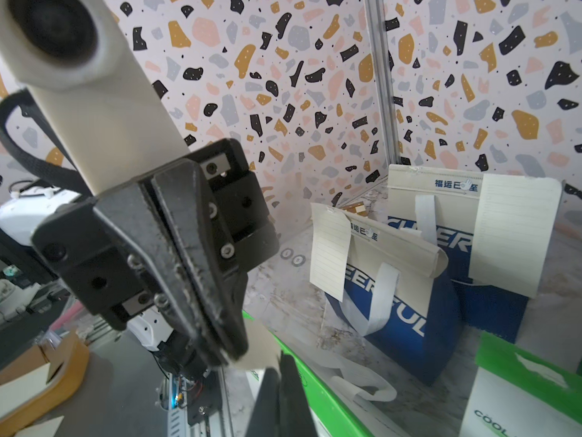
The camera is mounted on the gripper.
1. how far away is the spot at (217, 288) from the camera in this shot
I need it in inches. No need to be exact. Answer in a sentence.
The spot at (217, 288) appears at a camera distance of 3 in.
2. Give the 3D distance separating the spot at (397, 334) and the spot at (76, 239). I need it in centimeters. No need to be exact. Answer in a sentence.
In the real scene, the spot at (397, 334) and the spot at (76, 239) are separated by 37 cm, point to point.
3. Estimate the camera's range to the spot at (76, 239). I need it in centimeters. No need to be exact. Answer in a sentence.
The spot at (76, 239) has a depth from the camera of 10 cm.
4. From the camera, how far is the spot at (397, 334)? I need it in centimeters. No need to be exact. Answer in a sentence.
Measured from the camera, the spot at (397, 334) is 36 cm away.
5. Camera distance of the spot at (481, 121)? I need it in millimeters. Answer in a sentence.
The spot at (481, 121) has a depth from the camera of 593 mm.
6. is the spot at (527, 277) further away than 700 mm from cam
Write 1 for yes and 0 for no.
0
